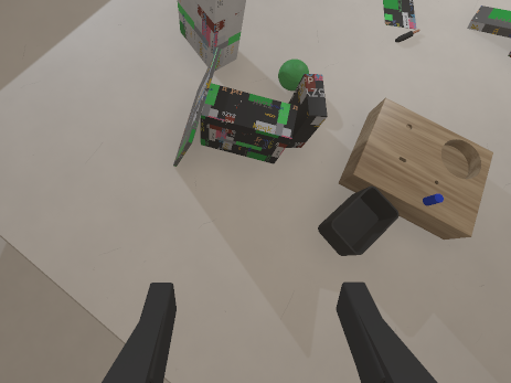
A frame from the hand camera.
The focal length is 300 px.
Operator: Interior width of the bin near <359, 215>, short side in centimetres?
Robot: 4.4 centimeters.
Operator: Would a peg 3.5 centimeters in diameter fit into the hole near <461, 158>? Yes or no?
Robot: Yes.
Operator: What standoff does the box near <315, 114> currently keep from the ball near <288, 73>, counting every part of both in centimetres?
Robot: 2.7 centimeters.
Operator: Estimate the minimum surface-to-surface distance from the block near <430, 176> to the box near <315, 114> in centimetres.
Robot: 6.5 centimeters.
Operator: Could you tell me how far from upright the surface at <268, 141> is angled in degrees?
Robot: 0 deg.
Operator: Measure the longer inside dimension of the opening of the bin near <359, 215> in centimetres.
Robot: 7.3 centimeters.
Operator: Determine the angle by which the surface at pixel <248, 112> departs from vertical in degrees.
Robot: 90 deg.
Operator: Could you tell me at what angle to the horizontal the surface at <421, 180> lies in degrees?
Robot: 0 deg.
